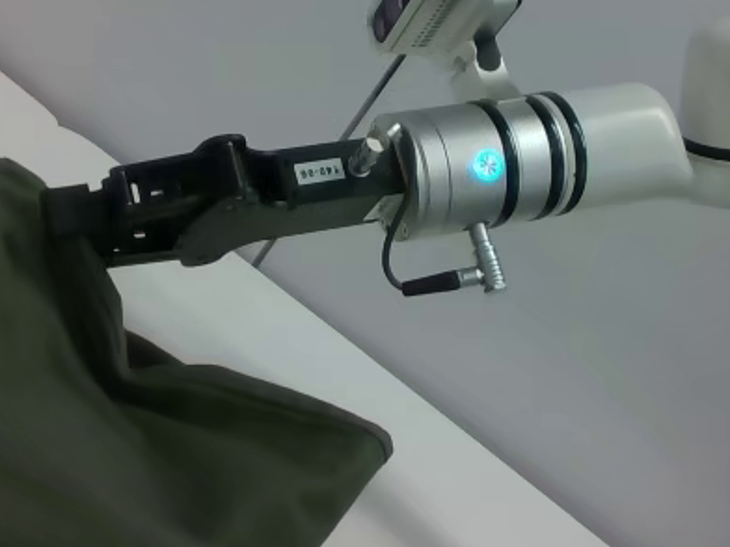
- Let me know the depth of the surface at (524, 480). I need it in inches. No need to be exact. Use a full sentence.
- From the lens, the surface at (524, 480) is about 32 in away.
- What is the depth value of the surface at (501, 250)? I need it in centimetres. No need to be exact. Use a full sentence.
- The z-distance from the camera to the surface at (501, 250) is 83 cm.
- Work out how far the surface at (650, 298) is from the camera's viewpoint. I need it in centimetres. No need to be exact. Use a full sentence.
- The camera is separated from the surface at (650, 298) by 81 cm.
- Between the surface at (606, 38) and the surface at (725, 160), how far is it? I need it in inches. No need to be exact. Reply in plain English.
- Straight-line distance, the surface at (725, 160) to the surface at (606, 38): 11 in.
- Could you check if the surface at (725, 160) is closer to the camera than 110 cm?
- yes
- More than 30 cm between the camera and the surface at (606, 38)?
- yes
